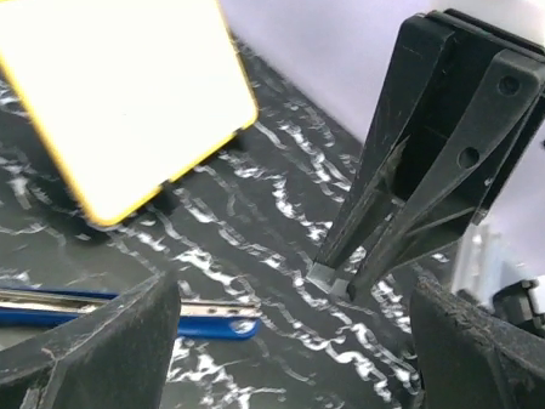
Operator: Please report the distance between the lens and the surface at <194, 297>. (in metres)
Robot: 0.495
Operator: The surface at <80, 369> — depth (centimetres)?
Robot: 8.3
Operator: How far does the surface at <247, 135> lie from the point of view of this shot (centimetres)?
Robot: 67.5
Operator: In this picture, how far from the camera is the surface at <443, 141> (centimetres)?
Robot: 22.9
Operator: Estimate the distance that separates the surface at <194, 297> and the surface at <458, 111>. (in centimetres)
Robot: 35.2
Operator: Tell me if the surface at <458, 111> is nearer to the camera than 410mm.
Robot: Yes.
